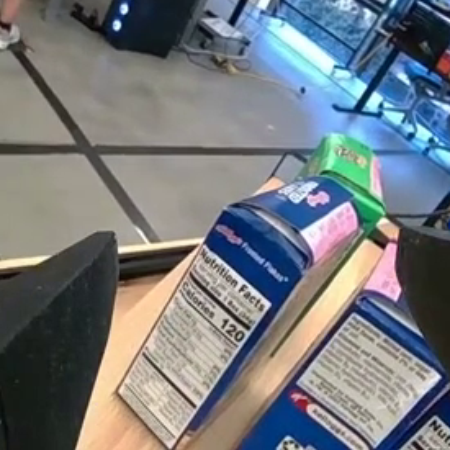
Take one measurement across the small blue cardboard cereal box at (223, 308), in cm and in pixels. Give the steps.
Actual size ≈ 14.5 cm
Opposite edges: (138, 417), (327, 178)
Apparent size = √((327 - 138)² + (417 - 178)²) = 305 px
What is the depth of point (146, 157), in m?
2.108
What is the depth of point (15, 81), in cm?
215.5
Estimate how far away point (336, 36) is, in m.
3.968
